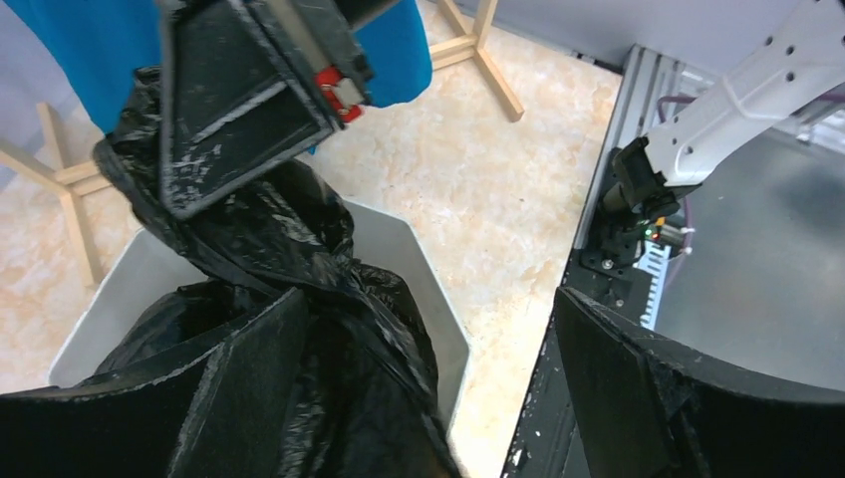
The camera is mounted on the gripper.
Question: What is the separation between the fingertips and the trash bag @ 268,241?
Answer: 7.3 centimeters

